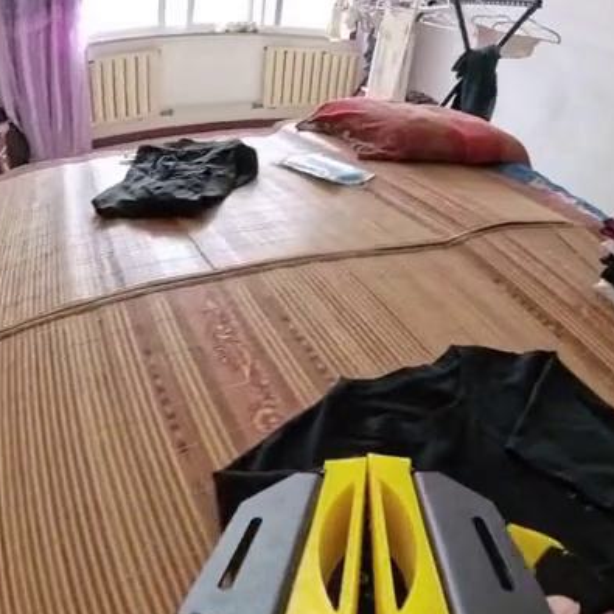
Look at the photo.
depth of the spot at pixel (408, 334)	0.83 metres
the spot at pixel (223, 184) distance from viewpoint	1.39 metres
lens-to-spot at pixel (535, 128) distance	3.95 metres
the spot at pixel (156, 212) depth (from camera)	1.22 metres
camera depth of the spot at pixel (159, 467)	0.55 metres
